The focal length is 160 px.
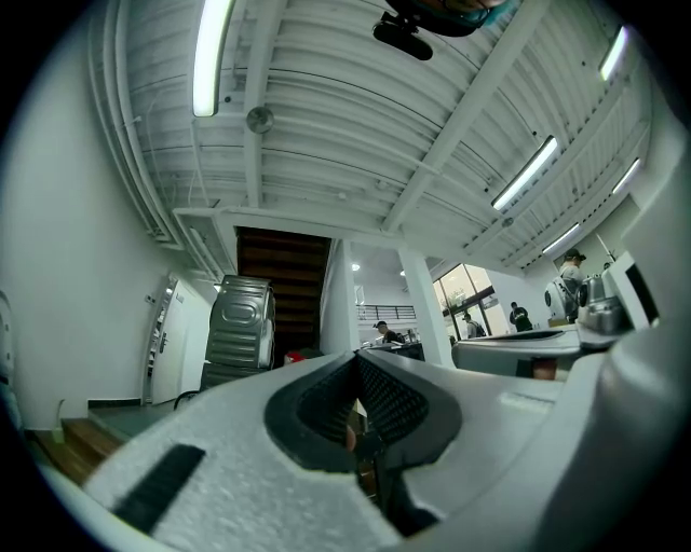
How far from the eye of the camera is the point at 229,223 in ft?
5.335

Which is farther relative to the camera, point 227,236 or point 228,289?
point 227,236

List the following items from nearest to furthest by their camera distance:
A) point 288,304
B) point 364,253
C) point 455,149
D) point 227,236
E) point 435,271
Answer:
1. point 455,149
2. point 227,236
3. point 288,304
4. point 364,253
5. point 435,271

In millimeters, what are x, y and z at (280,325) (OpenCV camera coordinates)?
(-1302, 949, 2740)

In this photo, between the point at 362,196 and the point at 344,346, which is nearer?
the point at 344,346

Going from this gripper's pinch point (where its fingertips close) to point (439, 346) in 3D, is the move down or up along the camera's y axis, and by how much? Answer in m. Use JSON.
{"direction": "down", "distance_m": 0.703}

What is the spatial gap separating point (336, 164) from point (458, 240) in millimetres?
2468

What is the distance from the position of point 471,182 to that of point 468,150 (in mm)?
475

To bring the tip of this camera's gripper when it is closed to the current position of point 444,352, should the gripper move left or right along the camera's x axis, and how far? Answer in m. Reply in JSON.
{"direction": "right", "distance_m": 0.939}

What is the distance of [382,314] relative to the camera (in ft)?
24.956

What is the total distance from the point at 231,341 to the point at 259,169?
1626 millimetres

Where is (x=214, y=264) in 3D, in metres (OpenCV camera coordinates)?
(-2.296, -0.139, 2.244)

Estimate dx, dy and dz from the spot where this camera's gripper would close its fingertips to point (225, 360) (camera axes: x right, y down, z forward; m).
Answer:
(-1.047, 0.668, 0.930)

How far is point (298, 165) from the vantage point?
4.698 feet

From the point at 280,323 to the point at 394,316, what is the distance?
6184 millimetres

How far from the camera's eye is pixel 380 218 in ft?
7.137

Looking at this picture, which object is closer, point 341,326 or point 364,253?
point 341,326

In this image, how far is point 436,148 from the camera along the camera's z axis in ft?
4.165

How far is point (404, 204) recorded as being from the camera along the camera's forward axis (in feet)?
5.905

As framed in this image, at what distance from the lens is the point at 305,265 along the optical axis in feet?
7.842

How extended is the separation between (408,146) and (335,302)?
6.614 feet

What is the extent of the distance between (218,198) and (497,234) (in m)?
4.211

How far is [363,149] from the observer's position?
135.3 cm

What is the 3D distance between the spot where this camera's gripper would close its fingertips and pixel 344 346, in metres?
1.622

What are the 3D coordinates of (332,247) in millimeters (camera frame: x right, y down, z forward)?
(-314, -405, 2532)

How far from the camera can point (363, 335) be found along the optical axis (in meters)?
5.831

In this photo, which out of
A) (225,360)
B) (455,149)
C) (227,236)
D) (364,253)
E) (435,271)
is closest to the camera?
(225,360)
